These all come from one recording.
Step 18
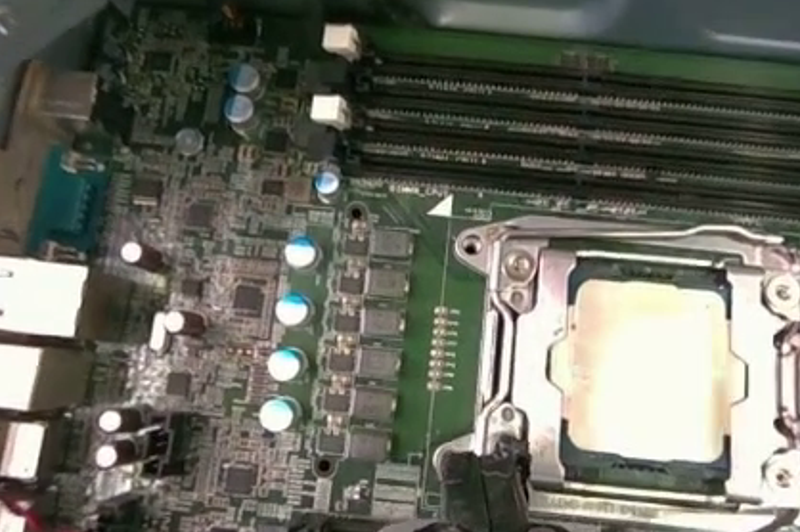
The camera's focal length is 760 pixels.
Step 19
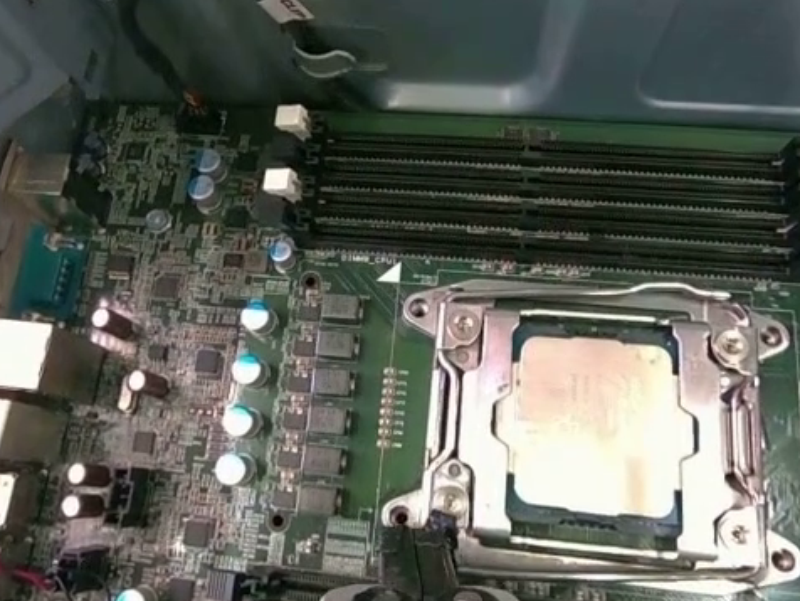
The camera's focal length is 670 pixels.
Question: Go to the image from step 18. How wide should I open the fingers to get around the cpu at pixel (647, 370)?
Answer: 4.7 centimeters

